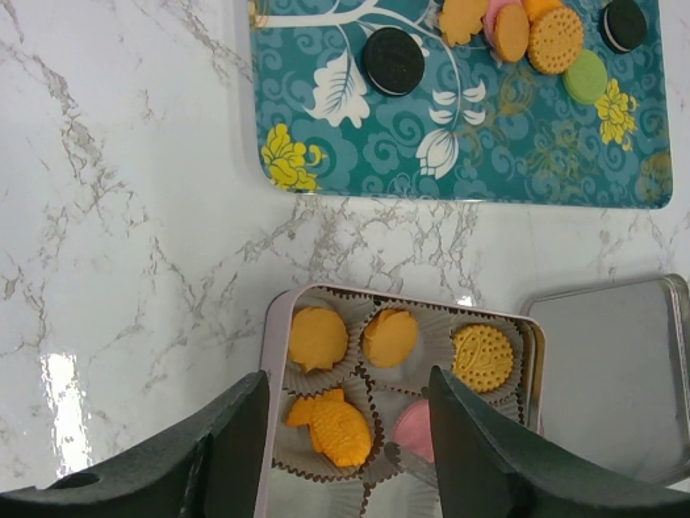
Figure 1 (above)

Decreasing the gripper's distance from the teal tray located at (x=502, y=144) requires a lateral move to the right.
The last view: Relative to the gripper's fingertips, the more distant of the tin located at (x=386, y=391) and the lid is the lid.
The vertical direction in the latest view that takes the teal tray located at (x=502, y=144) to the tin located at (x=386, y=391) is down.
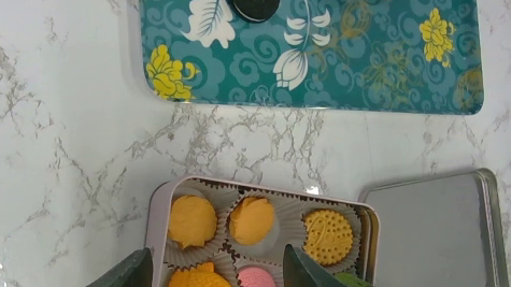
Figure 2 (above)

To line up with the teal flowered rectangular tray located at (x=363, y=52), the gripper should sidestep right.
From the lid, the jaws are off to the left as seen in the photo.
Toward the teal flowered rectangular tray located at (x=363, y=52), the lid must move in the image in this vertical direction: up.
